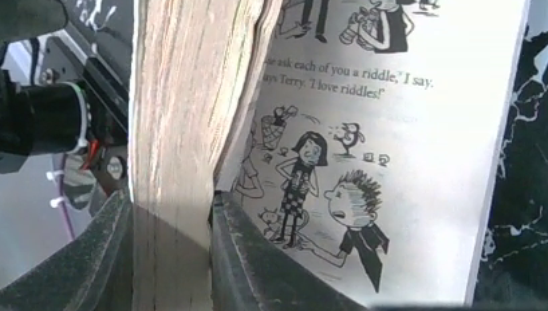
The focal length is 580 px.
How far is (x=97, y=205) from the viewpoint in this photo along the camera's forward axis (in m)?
0.519

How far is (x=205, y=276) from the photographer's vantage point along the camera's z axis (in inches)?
5.52

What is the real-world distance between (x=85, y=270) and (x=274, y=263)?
0.100 feet

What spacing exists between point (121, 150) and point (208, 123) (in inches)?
14.05

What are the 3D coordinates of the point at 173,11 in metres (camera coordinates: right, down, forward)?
(-0.022, -0.031, 0.122)

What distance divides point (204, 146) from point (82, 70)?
41.8cm

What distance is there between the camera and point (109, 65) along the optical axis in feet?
1.569

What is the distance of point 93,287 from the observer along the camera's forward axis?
0.270ft

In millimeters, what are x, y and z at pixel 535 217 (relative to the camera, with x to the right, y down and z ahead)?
(101, 24, 249)

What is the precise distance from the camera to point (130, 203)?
12.7cm

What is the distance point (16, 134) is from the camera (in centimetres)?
43.0

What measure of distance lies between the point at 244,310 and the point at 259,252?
0.081 ft

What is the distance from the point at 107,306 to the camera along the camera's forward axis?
75 mm

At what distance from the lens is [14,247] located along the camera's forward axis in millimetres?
696

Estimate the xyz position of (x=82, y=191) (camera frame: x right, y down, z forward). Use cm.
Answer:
(-18.3, 3.4, 53.5)

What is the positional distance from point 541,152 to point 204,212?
0.162 meters

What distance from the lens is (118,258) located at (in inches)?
3.71
